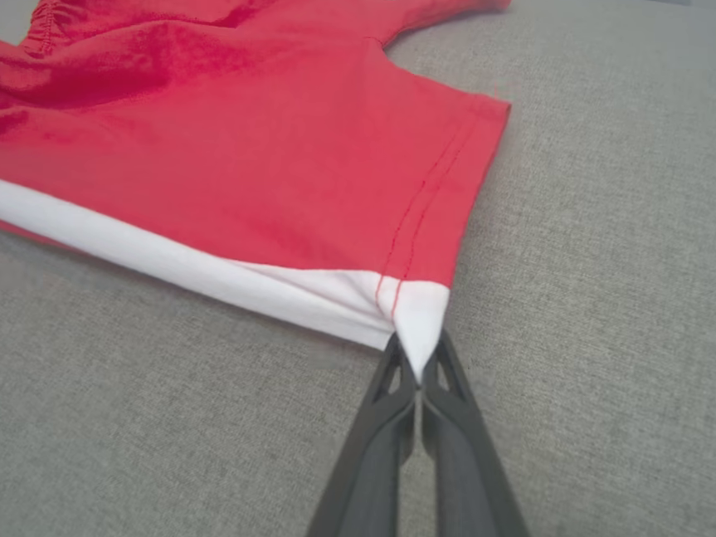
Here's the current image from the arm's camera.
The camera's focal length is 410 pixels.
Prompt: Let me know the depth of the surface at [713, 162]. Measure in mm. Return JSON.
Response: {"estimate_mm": 158}

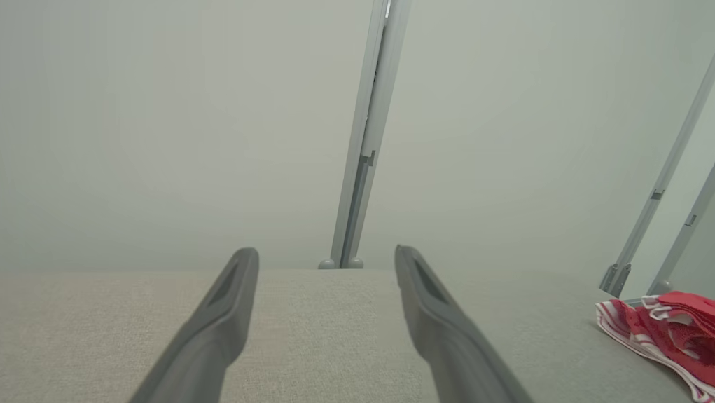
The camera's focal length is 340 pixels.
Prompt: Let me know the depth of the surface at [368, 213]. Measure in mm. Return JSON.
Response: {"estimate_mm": 800}

